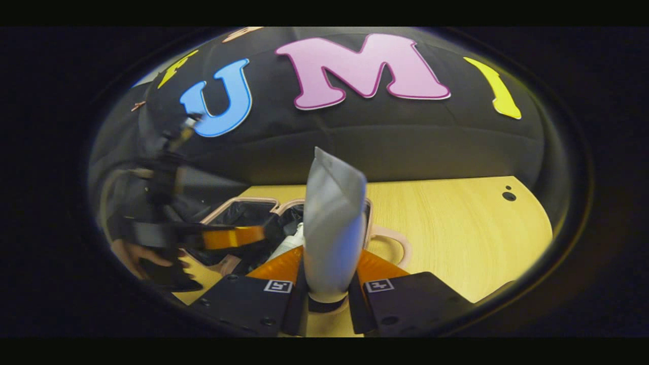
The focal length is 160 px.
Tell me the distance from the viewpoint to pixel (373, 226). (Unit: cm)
approx. 27.2 cm
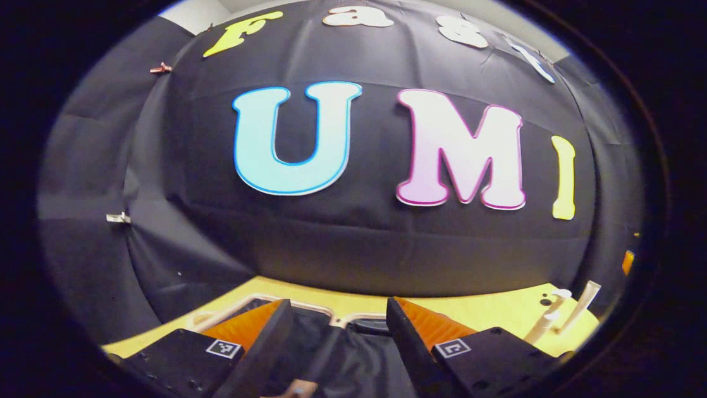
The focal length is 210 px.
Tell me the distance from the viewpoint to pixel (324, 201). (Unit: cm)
approx. 45.1 cm
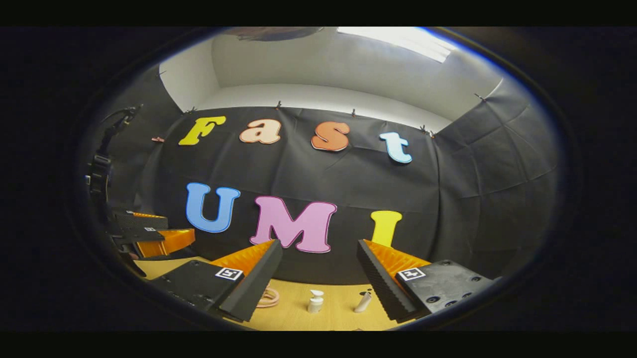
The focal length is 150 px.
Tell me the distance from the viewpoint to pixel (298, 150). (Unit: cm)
approx. 72.6 cm
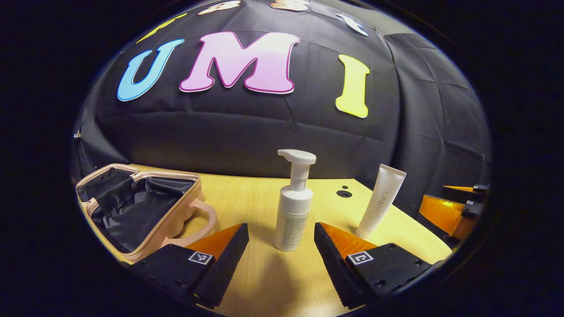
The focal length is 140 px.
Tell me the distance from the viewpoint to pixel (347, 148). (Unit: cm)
approx. 51.3 cm
